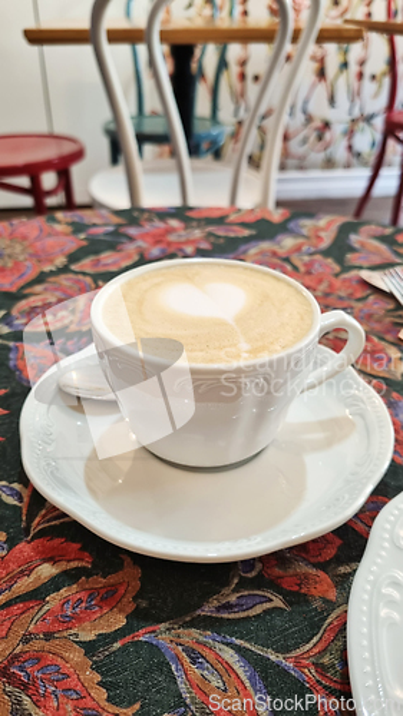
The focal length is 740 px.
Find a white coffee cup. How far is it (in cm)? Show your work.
Pixel: (211, 390)
Edge pixels: (116, 393), (357, 355)
Size in the image = √((357 - 116)² + (393 - 355)²) = 244 px
Physical size ≈ 10.3 cm
Depth = focal length × physical size / size in the image = 740 × 10.3 / 244 = 31.2 cm
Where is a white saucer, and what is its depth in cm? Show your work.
Pixel: (224, 499)
Edge pixels: (38, 487), (387, 464)
Size in the image = √((387 - 38)² + (487 - 464)²) = 350 px
Physical size ≈ 15.2 cm
Depth = focal length × physical size / size in the image = 740 × 15.2 / 350 = 32.1 cm
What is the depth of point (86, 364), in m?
0.378
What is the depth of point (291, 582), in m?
0.290
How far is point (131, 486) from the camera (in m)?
0.323
